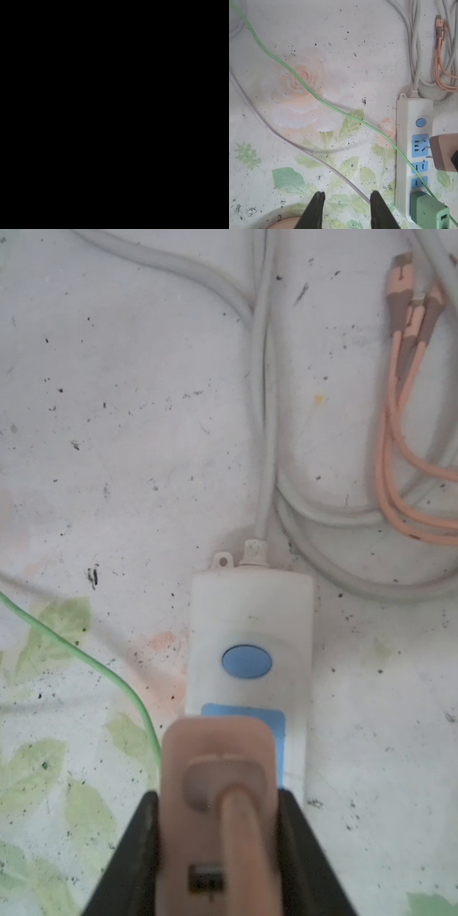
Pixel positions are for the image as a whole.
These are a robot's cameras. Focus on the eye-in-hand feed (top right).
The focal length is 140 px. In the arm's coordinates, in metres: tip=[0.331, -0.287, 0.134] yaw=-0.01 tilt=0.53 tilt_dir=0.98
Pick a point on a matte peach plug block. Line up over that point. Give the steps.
Matte peach plug block: at (454, 148)
Where the gripper would land: (320, 153)
Gap right in the image ≈ 0.142 m
Gap up in the image ≈ 0.015 m
Image right, in the arm's axes = (cos(yaw), sin(yaw)) = (cos(-0.01), sin(-0.01)) = (1.000, -0.010)
Image up, in the arm's axes = (-sin(yaw), cos(yaw)) = (0.010, 1.000)
Move = gap right × image right + gap up × image up = 0.142 × (1.000, -0.010) + 0.015 × (0.010, 1.000) = (0.142, 0.014) m
Goal = tip + move = (0.331, -0.287) + (0.142, 0.014) = (0.473, -0.273) m
Length of the move = √(0.142² + 0.014²) = 0.143 m
Lined up to begin with (within 0.02 m)? 0.143 ≥ 0.02, so no
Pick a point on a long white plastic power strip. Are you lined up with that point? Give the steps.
Long white plastic power strip: at (414, 110)
Where the gripper would land: (320, 153)
Gap right in the image ≈ 0.138 m
Gap up in the image ≈ 0.058 m
Image right, in the arm's axes = (cos(yaw), sin(yaw)) = (cos(-0.01), sin(-0.01)) = (1.000, -0.010)
Image up, in the arm's axes = (-sin(yaw), cos(yaw)) = (0.010, 1.000)
Move = gap right × image right + gap up × image up = 0.138 × (1.000, -0.010) + 0.058 × (0.010, 1.000) = (0.139, 0.057) m
Goal = tip + move = (0.331, -0.287) + (0.139, 0.057) = (0.470, -0.230) m
Length of the move = √(0.139² + 0.057²) = 0.150 m
Lined up (within 0.02 m)? 0.150 ≥ 0.02, so no
